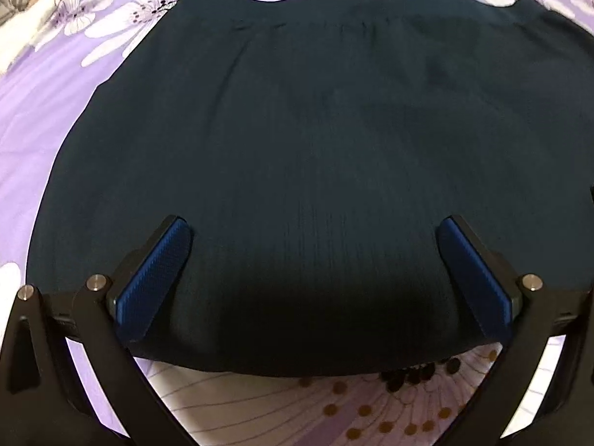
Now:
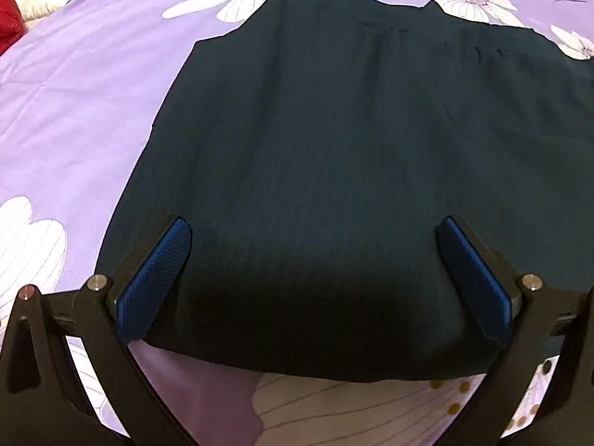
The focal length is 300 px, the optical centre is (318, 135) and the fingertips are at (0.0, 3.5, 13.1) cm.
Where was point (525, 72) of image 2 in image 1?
[418, 34]
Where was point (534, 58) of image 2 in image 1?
[426, 18]
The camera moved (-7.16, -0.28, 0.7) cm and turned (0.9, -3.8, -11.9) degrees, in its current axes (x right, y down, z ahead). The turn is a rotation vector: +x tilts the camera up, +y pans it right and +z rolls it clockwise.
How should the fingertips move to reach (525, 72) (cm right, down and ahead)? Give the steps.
In image 1: (418, 34)
Lens distortion: too large to triangulate
Estimated depth ≈ 19.8 cm
Right of the camera ≈ 16.9 cm
Down from the camera ≈ -5.1 cm
Offset = (right, down, depth) − fingertips = (16.9, -5.1, 19.8) − (0.0, 3.5, 13.1) = (16.9, -8.6, 6.7) cm
Would closing now pinch that exact spot? no
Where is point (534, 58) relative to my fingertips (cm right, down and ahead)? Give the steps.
In image 1: (426, 18)
Lens distortion: too large to triangulate
Estimated depth ≈ 21.4 cm
Right of the camera ≈ 19.7 cm
Down from the camera ≈ -7.0 cm
Offset = (right, down, depth) − fingertips = (19.7, -7.0, 21.4) − (0.0, 3.5, 13.1) = (19.7, -10.5, 8.3) cm
Would closing now pinch that exact spot? no
